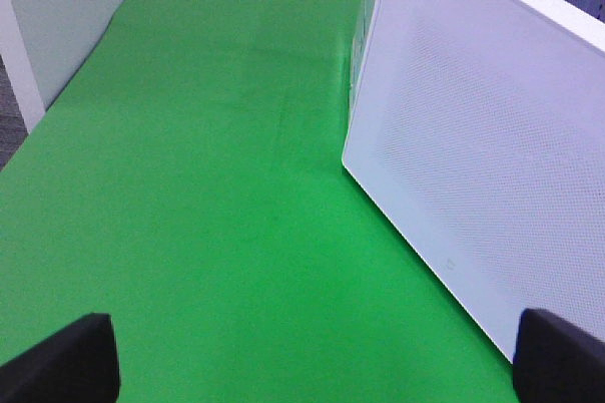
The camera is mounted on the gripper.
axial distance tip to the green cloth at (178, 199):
36.5 cm
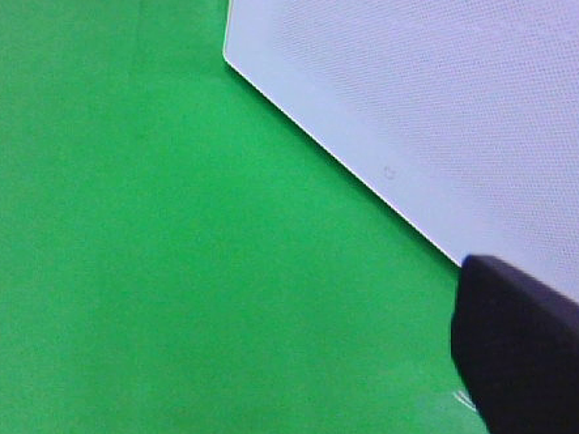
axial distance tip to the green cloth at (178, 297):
24.2 cm
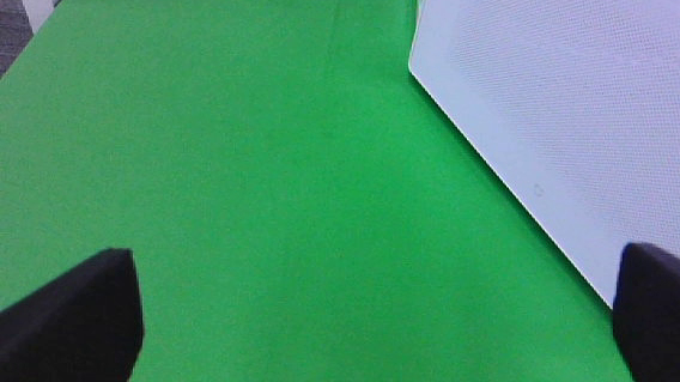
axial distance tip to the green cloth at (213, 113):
36.5 cm
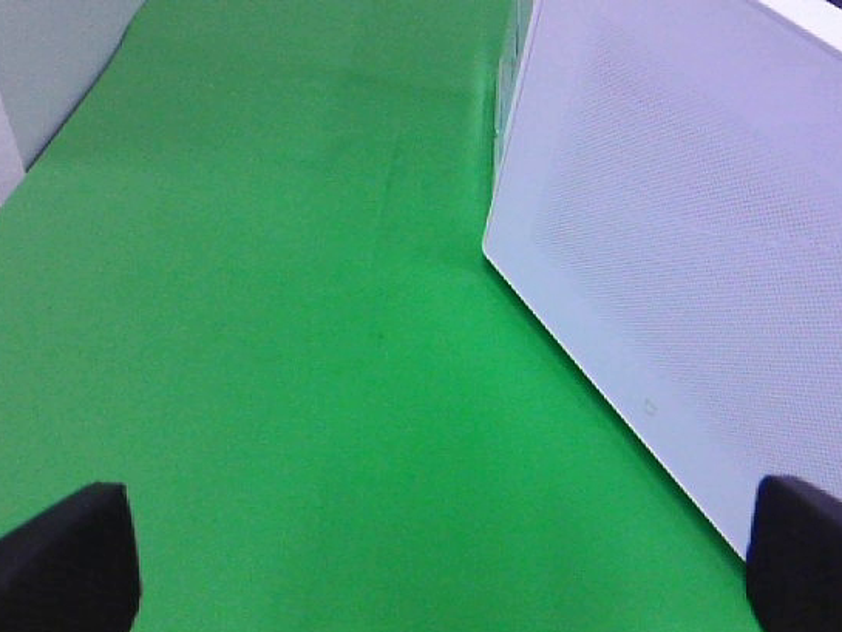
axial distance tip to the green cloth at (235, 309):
36.4 cm
